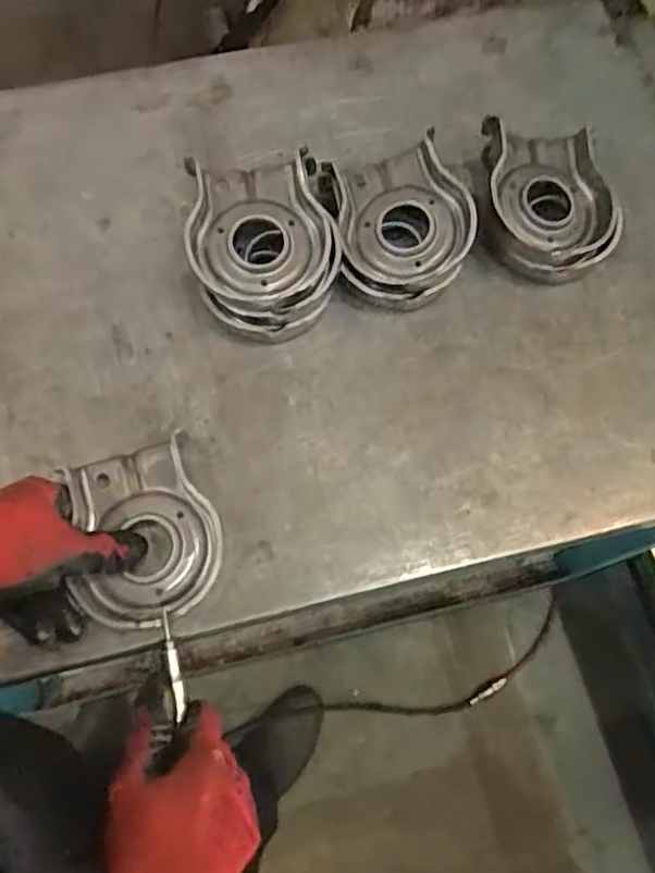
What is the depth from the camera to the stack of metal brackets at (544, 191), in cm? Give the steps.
Edge pixels: (554, 138), (554, 285)
Real size across the line of sight ≈ 11.9 cm
Size in the image = 285 − 138 = 147 px
Focal length ≈ 670 px
Depth = focal length × real size ÷ size in the image = 670 × 11.9 ÷ 147 = 54.2 cm
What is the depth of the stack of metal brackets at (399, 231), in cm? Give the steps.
Edge pixels: (382, 160), (429, 302)
Real size across the line of sight ≈ 12.0 cm
Size in the image = √((429 − 382)² + (302 − 160)²) = 150 px
Depth = focal length × real size ÷ size in the image = 670 × 12.0 ÷ 150 = 53.6 cm
